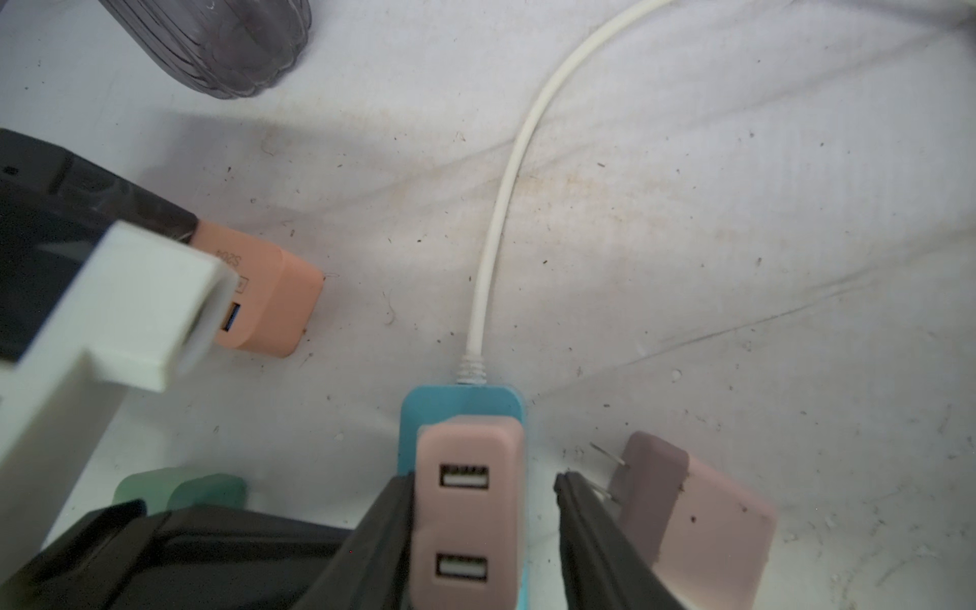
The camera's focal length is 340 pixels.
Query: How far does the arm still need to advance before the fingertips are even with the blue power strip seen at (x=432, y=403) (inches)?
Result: About 1.6 inches, forward only.
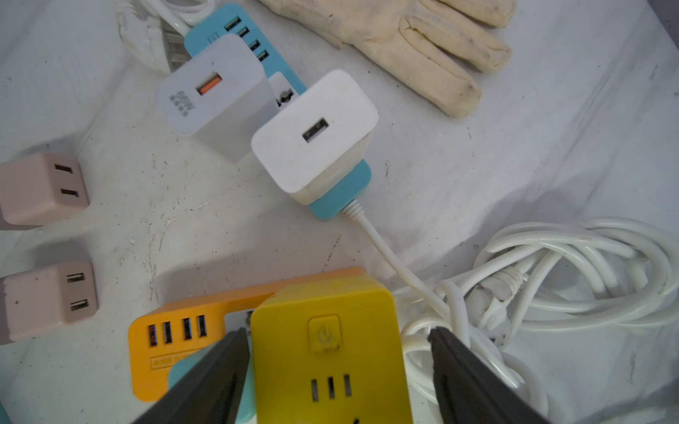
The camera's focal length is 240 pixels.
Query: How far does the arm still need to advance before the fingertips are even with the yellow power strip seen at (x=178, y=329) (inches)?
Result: About 1.6 inches, forward only.
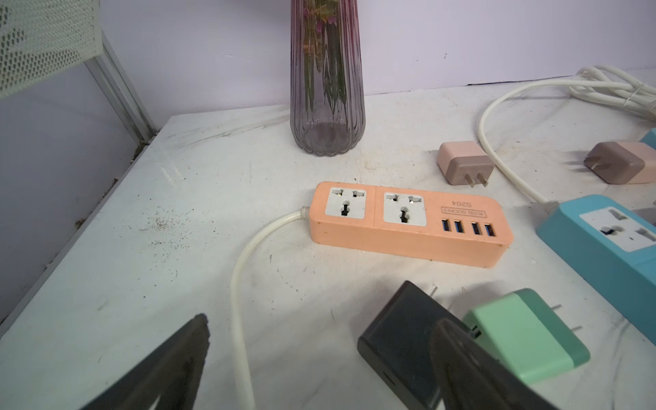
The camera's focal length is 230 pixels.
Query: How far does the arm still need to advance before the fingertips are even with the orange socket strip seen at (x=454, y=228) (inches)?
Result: About 3.5 inches, forward only.
